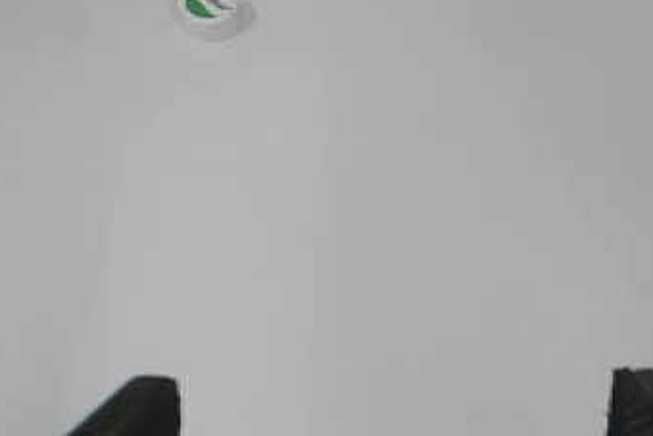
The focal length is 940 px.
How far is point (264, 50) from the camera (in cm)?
49.5
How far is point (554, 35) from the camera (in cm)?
52.4
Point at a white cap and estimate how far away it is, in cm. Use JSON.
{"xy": [206, 12], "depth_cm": 49.4}
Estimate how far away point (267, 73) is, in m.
0.486
